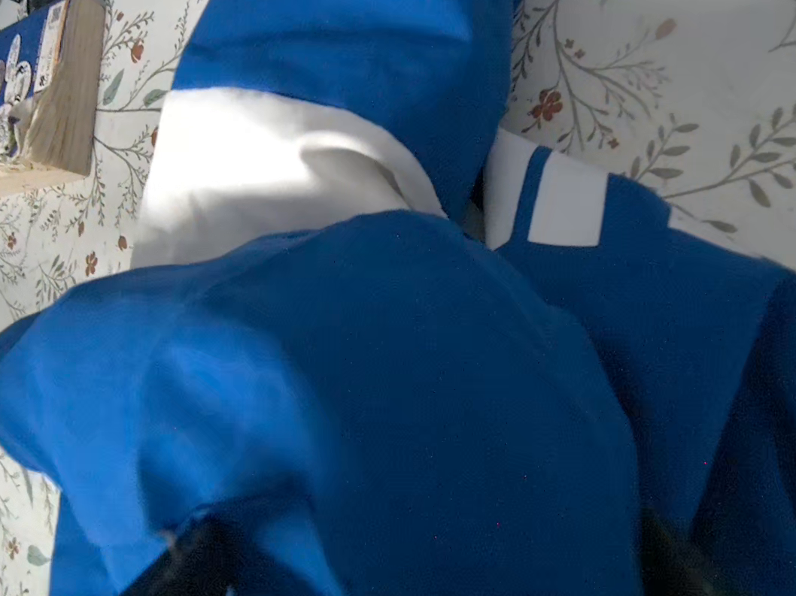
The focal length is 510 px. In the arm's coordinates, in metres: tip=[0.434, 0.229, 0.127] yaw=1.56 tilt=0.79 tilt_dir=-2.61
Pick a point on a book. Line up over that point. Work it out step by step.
Book: at (17, 126)
Going straight down, the gripper lands at: (581, 463)
Offset right in the image ≈ -0.395 m
Offset up in the image ≈ 0.195 m
Image right, in the arm's axes = (cos(yaw), sin(yaw)) = (cos(1.56), sin(1.56)) = (0.011, 1.000)
Image up, in the arm's axes = (-sin(yaw), cos(yaw)) = (-1.000, 0.011)
Move = offset right * image right + offset up * image up = -0.395 * (0.011, 1.000) + 0.195 * (-1.000, 0.011) = (-0.199, -0.393) m
New position = tip + move = (0.434, 0.229) + (-0.199, -0.393) = (0.235, -0.164) m
Distance to move = sqrt((-0.199)^2 + (-0.393)^2) = 0.441 m
Lined up before moving (within 0.02 m)? 0.441 >= 0.02, so no
